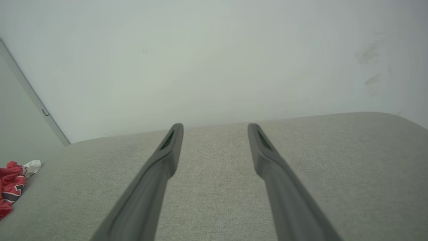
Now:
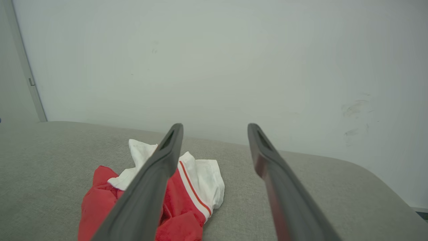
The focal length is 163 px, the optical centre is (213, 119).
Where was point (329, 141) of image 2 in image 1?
[349, 95]
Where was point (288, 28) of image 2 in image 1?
out of view
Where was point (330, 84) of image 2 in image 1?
[337, 32]
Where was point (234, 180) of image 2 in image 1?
[251, 159]
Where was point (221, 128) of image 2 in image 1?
[231, 109]
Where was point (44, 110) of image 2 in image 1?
[65, 135]
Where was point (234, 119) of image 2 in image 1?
[242, 98]
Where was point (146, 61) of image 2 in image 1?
[139, 62]
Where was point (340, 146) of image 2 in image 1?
[363, 97]
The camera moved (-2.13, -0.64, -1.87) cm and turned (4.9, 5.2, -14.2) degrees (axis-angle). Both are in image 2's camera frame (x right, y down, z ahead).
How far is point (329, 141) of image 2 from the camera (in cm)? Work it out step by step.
Match in image 1: (349, 95)
Lens distortion: too large to triangulate
Depth ≈ 62.0 cm
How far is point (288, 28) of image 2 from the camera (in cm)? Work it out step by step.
Match in image 1: out of view, so can't triangulate
Depth ≈ 51.5 cm
